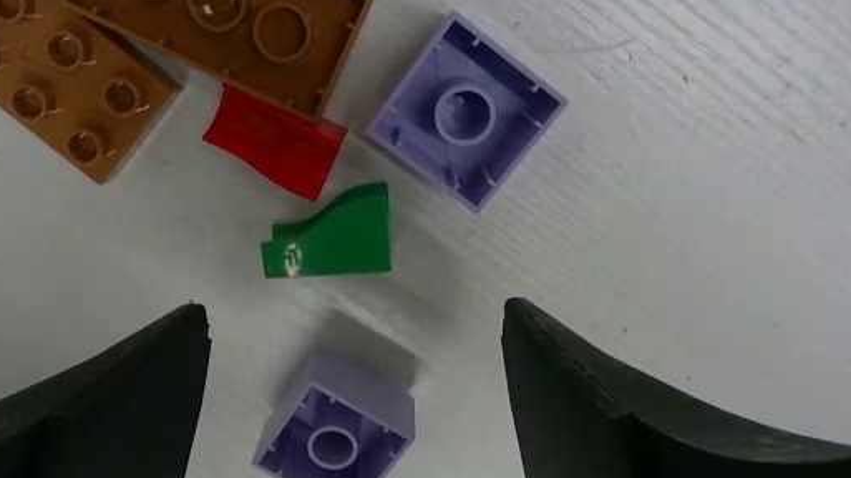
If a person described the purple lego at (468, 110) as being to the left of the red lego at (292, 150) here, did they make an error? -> Yes.
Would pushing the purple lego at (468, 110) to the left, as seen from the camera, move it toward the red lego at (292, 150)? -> Yes.
